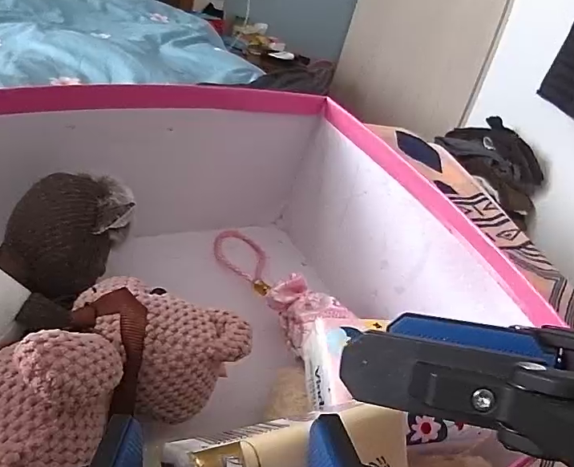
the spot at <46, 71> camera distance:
844 millimetres
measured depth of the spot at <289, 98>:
298 millimetres
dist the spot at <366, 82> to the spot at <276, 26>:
497 millimetres
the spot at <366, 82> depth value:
2295 millimetres
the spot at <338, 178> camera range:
311 millimetres
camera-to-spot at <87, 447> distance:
133 millimetres
